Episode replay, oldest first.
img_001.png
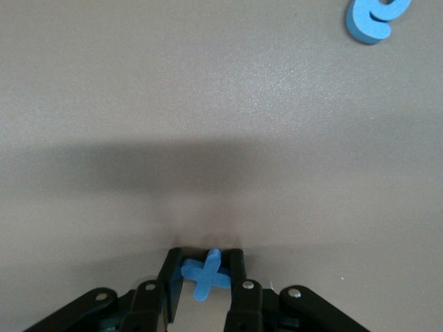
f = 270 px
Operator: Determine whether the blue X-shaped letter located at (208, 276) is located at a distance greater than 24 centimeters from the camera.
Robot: No
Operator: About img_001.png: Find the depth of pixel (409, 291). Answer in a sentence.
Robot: Pixel (409, 291) sits about 15.6 centimeters away.
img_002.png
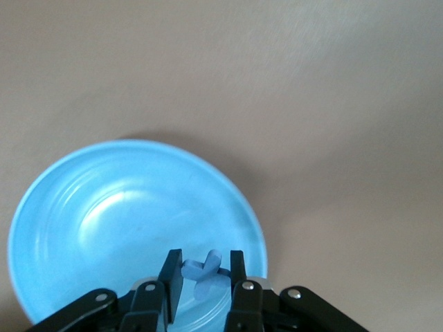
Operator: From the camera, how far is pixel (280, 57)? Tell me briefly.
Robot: Looks like 20.0 centimeters.
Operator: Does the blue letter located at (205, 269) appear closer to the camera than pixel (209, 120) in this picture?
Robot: Yes
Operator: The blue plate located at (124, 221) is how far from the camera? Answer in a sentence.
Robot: The depth is 21.9 centimeters.
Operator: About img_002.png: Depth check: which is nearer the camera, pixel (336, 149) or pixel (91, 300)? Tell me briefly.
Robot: Closer: pixel (91, 300)
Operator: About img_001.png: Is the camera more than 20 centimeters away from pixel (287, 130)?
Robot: No
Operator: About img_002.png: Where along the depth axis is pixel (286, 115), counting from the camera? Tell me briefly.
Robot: 20.8 centimeters from the camera.
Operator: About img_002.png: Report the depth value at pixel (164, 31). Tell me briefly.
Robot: 19.8 centimeters or so.
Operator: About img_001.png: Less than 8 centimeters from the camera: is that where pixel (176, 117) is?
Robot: No
